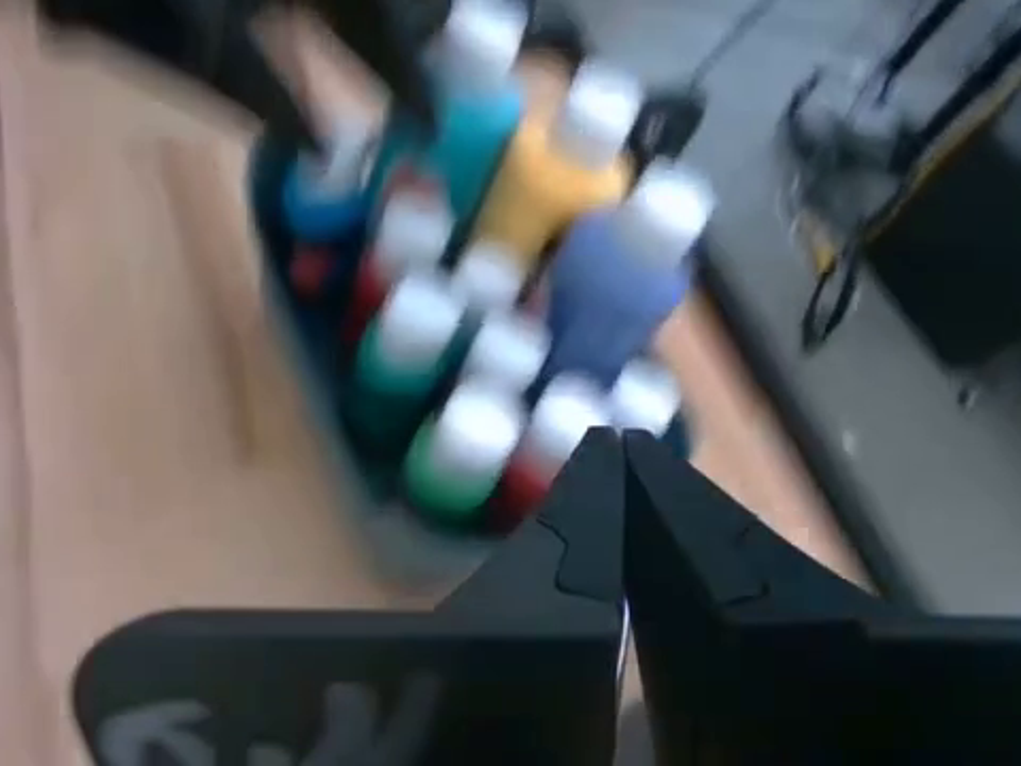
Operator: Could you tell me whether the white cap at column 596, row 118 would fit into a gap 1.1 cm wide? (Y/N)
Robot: N
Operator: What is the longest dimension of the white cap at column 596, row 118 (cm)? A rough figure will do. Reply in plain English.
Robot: 4 cm.
